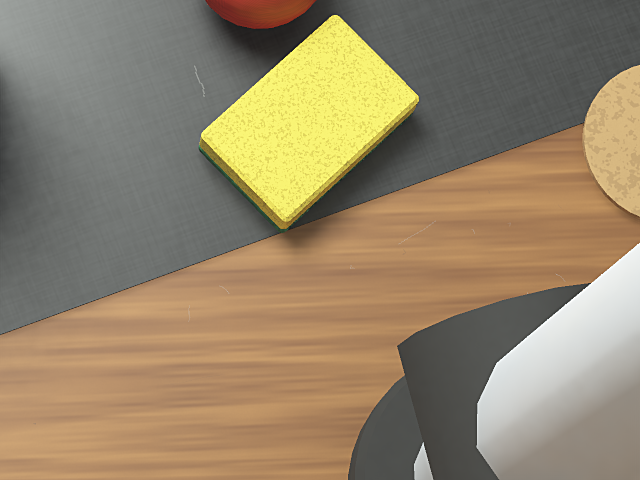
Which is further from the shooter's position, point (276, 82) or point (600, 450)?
point (276, 82)

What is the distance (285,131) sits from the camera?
1.154 m

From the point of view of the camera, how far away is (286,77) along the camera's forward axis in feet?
3.808

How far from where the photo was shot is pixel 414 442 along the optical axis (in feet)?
3.650

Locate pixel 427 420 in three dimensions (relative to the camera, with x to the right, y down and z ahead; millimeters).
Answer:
(45, 76, 991)

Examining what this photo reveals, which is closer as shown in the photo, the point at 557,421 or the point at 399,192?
the point at 557,421

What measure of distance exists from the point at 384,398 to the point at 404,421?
1.5 centimetres

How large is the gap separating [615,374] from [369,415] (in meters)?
0.347

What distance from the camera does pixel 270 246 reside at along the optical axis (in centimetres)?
116.5

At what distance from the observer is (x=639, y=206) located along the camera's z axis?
1.187 metres

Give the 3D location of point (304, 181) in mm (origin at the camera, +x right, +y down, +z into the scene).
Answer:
(-8, -28, 1148)

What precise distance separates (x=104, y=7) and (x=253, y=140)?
107mm

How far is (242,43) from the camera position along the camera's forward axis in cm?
118.9

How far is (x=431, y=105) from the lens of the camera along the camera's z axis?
1.192 metres

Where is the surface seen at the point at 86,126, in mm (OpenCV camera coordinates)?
(-115, -56, 1168)

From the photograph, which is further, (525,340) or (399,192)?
(399,192)

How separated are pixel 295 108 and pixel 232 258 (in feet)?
0.262

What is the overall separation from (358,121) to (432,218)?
6.3 cm

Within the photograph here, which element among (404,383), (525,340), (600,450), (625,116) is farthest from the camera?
(625,116)

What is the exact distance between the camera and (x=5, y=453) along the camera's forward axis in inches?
44.26

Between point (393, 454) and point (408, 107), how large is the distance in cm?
17.5

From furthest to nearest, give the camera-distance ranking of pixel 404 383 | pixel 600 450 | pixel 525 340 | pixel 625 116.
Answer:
pixel 625 116 > pixel 404 383 > pixel 525 340 > pixel 600 450

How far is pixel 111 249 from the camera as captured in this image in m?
1.154
